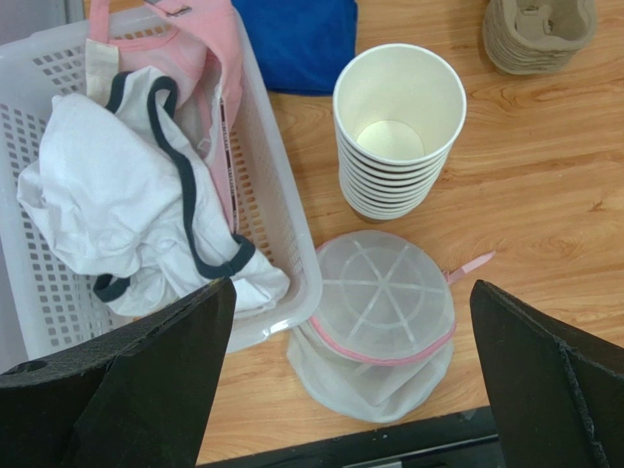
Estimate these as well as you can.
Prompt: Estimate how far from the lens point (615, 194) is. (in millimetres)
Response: around 493 millimetres

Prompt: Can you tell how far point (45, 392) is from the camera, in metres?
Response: around 0.062 metres

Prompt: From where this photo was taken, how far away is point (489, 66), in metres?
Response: around 0.531 metres

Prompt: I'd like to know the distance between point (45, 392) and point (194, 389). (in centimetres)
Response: around 5.7 centimetres

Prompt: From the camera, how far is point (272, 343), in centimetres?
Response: around 48.4 centimetres

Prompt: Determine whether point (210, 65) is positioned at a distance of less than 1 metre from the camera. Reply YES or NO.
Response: YES

